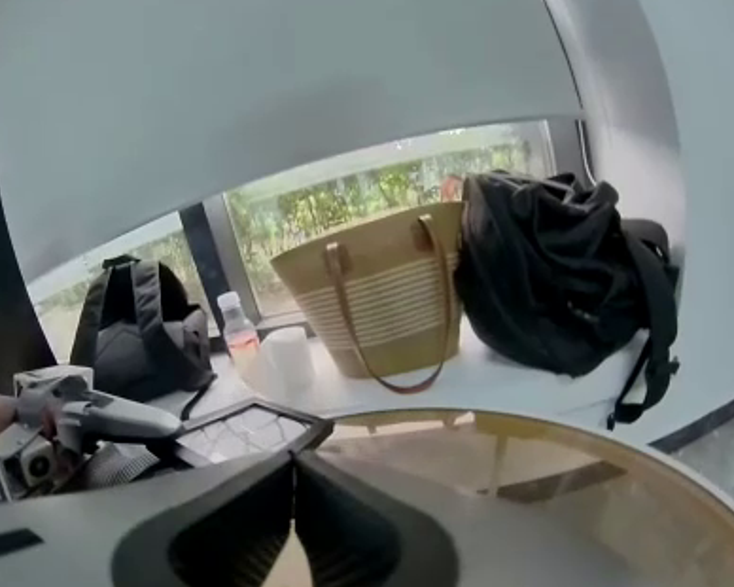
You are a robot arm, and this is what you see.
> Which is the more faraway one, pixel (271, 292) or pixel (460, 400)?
pixel (271, 292)
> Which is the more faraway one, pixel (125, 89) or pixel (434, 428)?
pixel (125, 89)
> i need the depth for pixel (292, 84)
47.7 centimetres
